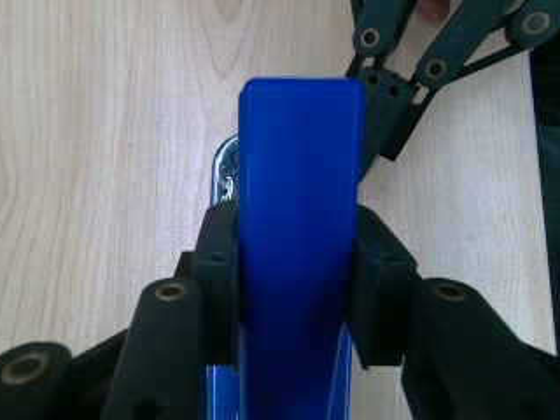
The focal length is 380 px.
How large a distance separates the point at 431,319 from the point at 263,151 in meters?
0.040

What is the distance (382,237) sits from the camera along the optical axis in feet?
0.256

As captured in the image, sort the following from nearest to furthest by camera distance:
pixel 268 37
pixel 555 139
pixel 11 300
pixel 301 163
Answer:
pixel 301 163
pixel 11 300
pixel 268 37
pixel 555 139

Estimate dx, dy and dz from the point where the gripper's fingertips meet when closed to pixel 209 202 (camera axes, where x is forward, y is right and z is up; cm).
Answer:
(5.0, -2.5, -0.1)

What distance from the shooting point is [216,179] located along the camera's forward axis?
0.480 feet

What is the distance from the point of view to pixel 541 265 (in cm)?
15.9

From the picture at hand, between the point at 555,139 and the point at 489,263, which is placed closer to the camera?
the point at 489,263

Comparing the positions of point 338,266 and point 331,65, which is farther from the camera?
point 331,65

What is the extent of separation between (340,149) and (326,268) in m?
0.023

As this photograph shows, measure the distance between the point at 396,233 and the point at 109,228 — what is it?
11.8 cm

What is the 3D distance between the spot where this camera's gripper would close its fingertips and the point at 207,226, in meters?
0.029

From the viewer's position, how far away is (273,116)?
69 millimetres

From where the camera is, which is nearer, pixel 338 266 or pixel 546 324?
pixel 338 266

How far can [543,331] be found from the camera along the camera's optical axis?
0.155 metres

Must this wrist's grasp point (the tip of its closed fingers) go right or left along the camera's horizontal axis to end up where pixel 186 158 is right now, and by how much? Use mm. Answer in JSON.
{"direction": "left", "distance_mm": 35}

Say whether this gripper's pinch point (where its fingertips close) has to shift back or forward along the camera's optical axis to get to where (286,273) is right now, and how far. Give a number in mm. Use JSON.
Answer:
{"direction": "back", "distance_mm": 32}

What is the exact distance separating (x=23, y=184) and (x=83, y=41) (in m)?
0.071

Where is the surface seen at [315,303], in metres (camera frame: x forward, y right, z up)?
(0.078, 0.007, -0.019)

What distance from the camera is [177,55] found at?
0.551ft

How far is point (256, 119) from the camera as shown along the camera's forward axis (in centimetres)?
6.9

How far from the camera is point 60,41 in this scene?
0.548ft

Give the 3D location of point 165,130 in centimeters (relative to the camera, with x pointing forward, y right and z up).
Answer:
(16.2, -5.0, 3.5)

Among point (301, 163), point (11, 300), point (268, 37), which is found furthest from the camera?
point (268, 37)

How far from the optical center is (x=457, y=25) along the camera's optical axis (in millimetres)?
102

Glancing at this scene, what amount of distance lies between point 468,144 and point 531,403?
13.7 centimetres

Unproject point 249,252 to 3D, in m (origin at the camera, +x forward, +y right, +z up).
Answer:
(0.074, -0.006, -0.008)

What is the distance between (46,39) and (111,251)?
10.5cm
